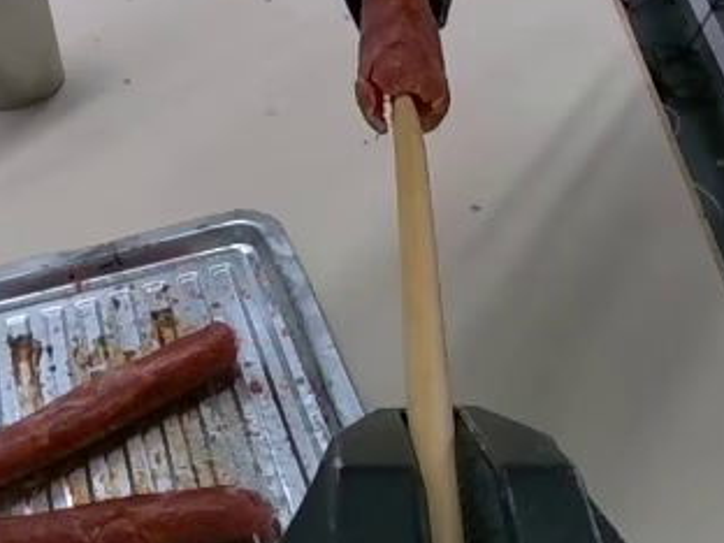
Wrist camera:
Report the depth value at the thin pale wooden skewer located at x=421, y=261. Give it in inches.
4.4
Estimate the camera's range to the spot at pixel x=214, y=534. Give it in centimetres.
23.5
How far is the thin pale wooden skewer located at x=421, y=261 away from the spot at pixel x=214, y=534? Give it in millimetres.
150
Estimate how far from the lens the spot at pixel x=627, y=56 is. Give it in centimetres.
45.7
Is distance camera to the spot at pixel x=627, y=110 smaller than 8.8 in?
no
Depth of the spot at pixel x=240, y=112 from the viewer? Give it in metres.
0.429
